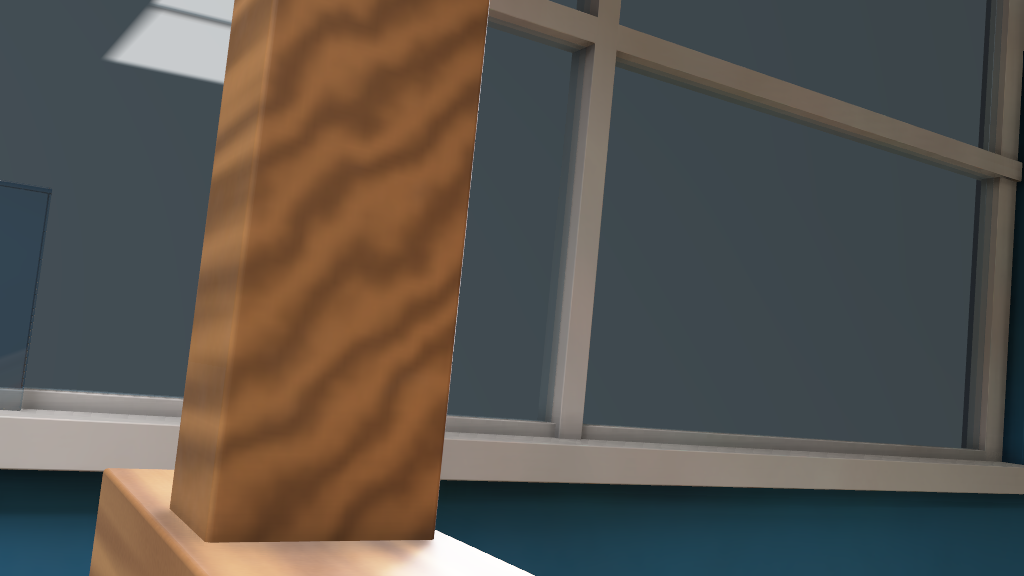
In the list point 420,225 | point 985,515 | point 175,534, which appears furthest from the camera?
point 985,515

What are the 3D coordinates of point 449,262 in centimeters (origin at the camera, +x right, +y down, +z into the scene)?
(-2.3, -0.9, 33.2)

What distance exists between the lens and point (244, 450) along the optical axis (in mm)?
293

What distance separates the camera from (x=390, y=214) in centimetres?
32.1

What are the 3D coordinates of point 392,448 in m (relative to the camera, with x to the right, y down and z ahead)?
(-0.041, 0.056, 0.319)

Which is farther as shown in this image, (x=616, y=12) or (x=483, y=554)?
(x=616, y=12)

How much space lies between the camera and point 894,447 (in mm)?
1673

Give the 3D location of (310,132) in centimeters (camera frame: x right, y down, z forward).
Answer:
(-6.7, -5.2, 30.6)

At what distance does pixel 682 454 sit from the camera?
1298 mm

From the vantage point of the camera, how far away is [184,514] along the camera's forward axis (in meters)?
0.315

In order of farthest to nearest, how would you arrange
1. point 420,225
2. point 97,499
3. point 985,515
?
1. point 985,515
2. point 97,499
3. point 420,225

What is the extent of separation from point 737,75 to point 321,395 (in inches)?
51.32

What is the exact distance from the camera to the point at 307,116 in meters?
0.306

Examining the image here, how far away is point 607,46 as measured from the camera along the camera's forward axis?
1.347 meters

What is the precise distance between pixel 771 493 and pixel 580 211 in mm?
553

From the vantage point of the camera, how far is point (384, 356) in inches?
12.53

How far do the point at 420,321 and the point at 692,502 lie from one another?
113.1cm

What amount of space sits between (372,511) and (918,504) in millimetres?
1567

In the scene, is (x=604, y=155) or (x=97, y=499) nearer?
(x=97, y=499)

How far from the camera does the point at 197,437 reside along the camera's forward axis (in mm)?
313

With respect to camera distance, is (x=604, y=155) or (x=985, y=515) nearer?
(x=604, y=155)

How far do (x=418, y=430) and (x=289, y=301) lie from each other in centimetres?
6.5

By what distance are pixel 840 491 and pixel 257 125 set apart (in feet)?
4.742
